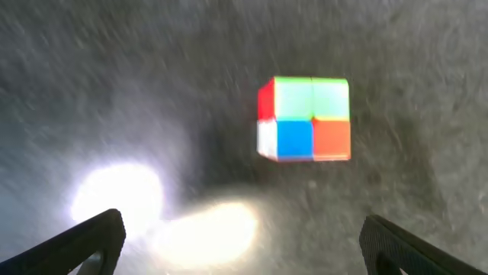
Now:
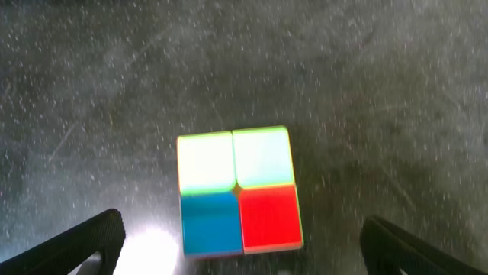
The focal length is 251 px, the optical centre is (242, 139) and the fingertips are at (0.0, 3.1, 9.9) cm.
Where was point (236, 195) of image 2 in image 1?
[312, 122]
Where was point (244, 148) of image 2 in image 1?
[319, 91]
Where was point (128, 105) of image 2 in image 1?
[202, 45]
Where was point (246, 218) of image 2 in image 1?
[316, 137]
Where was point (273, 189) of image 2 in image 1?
[335, 121]
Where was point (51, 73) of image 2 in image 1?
[131, 7]
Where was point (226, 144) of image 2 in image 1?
[307, 86]
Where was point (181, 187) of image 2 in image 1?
[276, 112]
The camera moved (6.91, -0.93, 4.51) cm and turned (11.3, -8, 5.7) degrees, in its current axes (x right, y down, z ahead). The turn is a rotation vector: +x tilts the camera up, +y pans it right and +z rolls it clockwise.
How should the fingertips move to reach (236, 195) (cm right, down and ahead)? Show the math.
Match in image 1: (312, 122)
Lens distortion: small
Without the rotation = (312, 122) rotated by (-11.3, 8, -5.7) degrees = (352, 163)
Parallax in x = 352 - 236 = 116 px
Pixels from centre = 352 - 242 = 110 px
Depth = (focal length · move right - pixels from centre · move ahead) / parallax = (251 · 6.91 - 110 · 4.51) / 116 = (1734.41 - 496.1) / 116 = 1238.31 / 116 = 10.7 cm
Right of the camera = (x - centre x) · depth / focal length = (236 - 242) · 10.7 / 251 = -0.3 cm
Down from the camera = (y - centre y) · depth / focal length = (195 - 139) · 10.7 / 251 = 2.4 cm
Offset = (right, down, depth) - fingertips = (-0.3, 2.4, 10.7) - (0.0, 3.1, 9.9) = (-0.3, -0.7, 0.8) cm
Would the fingertips close on that exact spot? maybe
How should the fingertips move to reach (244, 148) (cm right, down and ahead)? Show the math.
Match in image 1: (319, 91)
Lens distortion: small
Without the rotation = (319, 91) rotated by (-11.3, 8, -5.7) degrees = (354, 130)
Parallax in x = 354 - 244 = 110 px
Pixels from centre = 354 - 242 = 112 px
Depth = (focal length · move right - pixels from centre · move ahead) / parallax = (251 · 6.91 - 112 · 4.51) / 110 = (1734.41 - 505.12) / 110 = 1229.29 / 110 = 11.2 cm
Right of the camera = (x - centre x) · depth / focal length = (244 - 242) · 11.2 / 251 = 0.1 cm
Down from the camera = (y - centre y) · depth / focal length = (148 - 139) · 11.2 / 251 = 0.4 cm
Offset = (right, down, depth) - fingertips = (0.1, 0.4, 11.2) - (0.0, 3.1, 9.9) = (0.1, -2.7, 1.3) cm
Would the fingertips close on that exact spot? no
